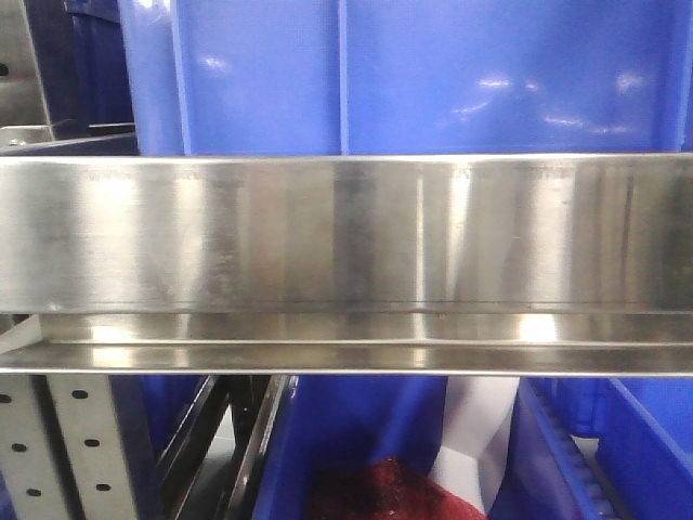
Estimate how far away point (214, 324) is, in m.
0.272
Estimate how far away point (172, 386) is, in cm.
91.6
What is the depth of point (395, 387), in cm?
85.0
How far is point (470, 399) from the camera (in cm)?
81.5
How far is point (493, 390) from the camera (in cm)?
79.7
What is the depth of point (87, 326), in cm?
27.5
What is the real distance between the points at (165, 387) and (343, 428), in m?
0.311
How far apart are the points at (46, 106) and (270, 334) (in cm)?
21.5
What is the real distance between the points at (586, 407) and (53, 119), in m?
0.902
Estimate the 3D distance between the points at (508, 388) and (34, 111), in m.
0.684
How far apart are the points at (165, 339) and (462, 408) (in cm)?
64.6
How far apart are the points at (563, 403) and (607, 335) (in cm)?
79.2
